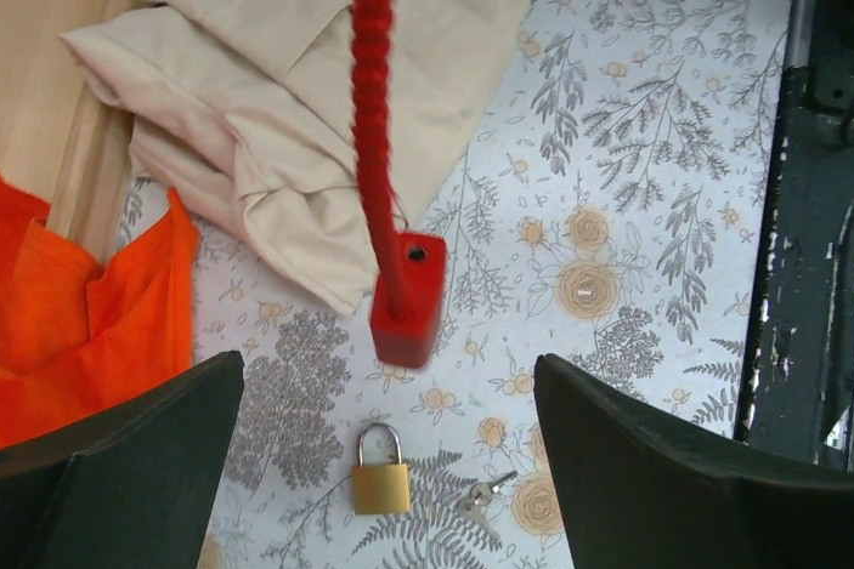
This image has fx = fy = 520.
Operator: Edge to edge, how wide is the smaller brass padlock at (380,479)? [millimetres]
Robot: 36 mm
Operator: How far away does the smaller brass padlock at (380,479) sit from the point where this was shot? [millimetres]
Robot: 339 mm
Operator: Work out how long the smaller brass padlock at (380,479) is. [millimetres]
Robot: 58 mm
